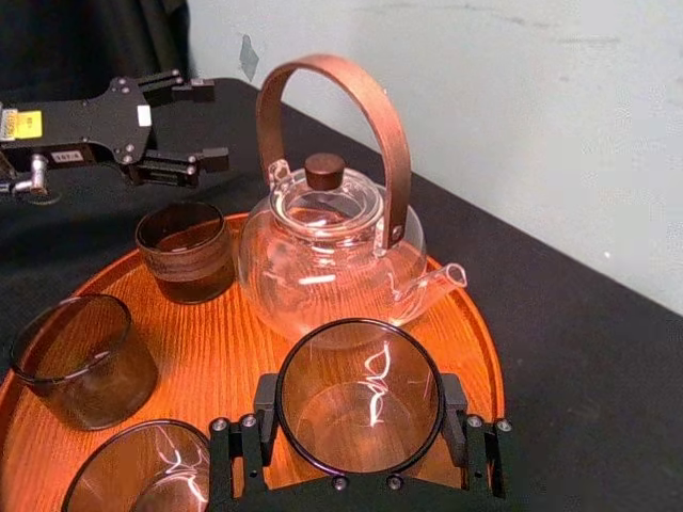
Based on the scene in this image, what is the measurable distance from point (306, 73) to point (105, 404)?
20.08 inches

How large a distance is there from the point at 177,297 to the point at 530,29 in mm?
356

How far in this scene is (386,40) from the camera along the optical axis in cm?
45.6

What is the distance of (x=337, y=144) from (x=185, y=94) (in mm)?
255

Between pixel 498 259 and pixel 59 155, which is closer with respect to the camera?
pixel 59 155

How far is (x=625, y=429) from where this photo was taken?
0.855ft

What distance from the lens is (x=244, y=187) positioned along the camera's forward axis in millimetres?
490

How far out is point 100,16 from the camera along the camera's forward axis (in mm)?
791

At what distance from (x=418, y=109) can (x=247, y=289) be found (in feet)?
0.952

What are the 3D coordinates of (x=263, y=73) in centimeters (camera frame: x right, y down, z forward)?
(-13.6, -31.8, 70.0)

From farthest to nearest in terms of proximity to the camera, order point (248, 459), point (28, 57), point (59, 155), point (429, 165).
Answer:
point (28, 57)
point (429, 165)
point (59, 155)
point (248, 459)

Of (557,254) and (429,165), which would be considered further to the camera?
(429,165)

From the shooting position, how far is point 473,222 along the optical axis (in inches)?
16.79

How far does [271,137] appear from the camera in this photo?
0.304 m

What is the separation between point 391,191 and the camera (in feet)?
0.760

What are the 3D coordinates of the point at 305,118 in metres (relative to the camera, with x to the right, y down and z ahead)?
(-0.058, -0.217, 0.633)

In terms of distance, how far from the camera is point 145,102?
32.0 centimetres

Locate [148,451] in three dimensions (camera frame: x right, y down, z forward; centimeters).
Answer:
(-10.2, 9.9, 21.9)

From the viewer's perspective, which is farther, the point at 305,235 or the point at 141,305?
the point at 141,305

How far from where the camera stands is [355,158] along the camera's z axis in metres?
0.537

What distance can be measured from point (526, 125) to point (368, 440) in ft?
1.018

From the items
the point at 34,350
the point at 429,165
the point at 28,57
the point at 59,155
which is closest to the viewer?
the point at 34,350

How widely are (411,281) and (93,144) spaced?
9.64 inches
